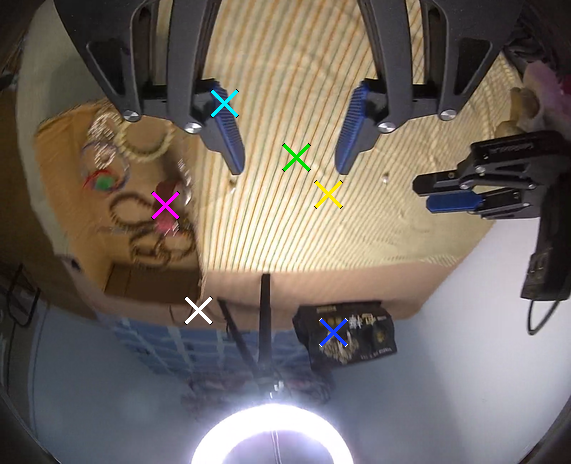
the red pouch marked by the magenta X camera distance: 0.17 meters
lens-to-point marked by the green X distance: 0.23 meters
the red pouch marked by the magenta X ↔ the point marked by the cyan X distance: 0.14 meters
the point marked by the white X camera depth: 0.41 meters
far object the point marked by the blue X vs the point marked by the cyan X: the point marked by the blue X
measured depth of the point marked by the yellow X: 0.27 meters
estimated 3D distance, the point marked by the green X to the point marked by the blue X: 0.37 meters
